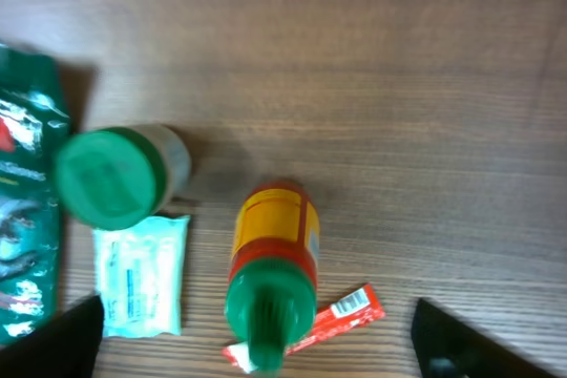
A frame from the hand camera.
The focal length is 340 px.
gap between jaw tips and the packet seen at (142, 250)? around 0.224m
What lateral offset separates the green-capped container seen at (121, 164) from the gripper's fingertips? 0.086m to the left
how far forward must the claw go to be level with the green-capped container seen at (121, 164) around 0.127m
